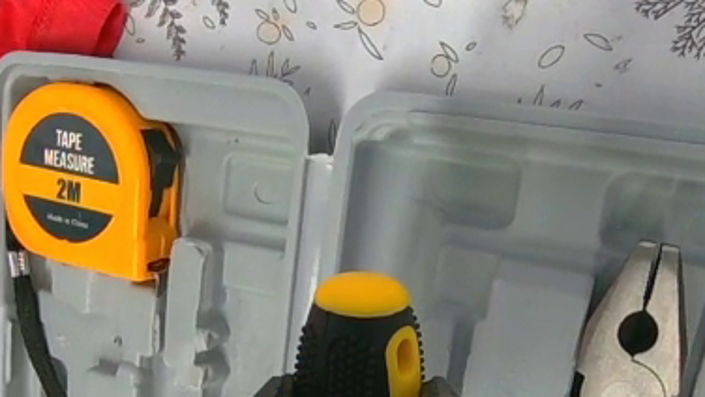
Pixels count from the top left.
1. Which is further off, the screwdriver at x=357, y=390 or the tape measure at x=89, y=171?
The tape measure, by depth.
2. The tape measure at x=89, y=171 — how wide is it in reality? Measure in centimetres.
The tape measure at x=89, y=171: about 6.0 cm.
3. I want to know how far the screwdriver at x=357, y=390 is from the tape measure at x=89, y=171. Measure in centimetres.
13.5 cm or so.
